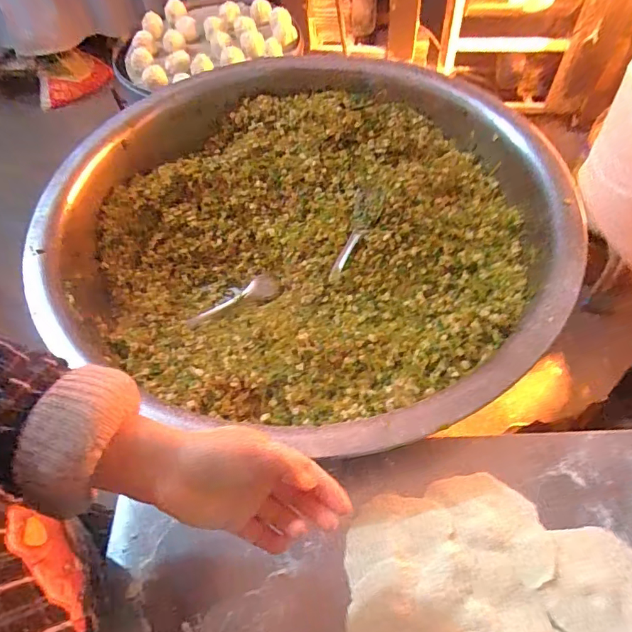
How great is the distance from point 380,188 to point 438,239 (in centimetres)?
12.5

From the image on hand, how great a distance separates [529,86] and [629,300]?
1.169 meters

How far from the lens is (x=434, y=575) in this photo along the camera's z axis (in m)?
0.411

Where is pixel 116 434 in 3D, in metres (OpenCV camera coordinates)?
(-0.139, 0.083, 0.313)

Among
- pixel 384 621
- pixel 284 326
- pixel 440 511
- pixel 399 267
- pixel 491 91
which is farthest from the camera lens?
pixel 491 91

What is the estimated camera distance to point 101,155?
0.719 m

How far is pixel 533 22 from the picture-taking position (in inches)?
72.25

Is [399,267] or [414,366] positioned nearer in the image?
[414,366]

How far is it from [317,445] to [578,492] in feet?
0.888

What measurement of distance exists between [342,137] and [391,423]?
541 mm

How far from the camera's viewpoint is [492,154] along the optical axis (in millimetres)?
758

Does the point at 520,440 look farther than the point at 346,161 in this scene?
No

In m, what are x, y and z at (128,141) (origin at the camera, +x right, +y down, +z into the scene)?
(-0.312, -0.290, 0.745)

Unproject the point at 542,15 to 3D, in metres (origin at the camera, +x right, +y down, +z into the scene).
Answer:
(0.909, -1.206, 1.800)

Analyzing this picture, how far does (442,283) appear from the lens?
0.695m

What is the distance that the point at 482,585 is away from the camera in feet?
1.336

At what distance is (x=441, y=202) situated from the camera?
28.60 inches

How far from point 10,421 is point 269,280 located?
467 millimetres

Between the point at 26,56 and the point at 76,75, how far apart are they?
250 mm

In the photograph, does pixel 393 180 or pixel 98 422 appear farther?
pixel 393 180

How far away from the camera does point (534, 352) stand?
475mm

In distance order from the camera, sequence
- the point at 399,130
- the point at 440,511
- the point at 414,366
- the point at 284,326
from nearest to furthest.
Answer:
the point at 440,511 < the point at 414,366 < the point at 284,326 < the point at 399,130

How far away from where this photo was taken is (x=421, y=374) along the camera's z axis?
0.532 metres
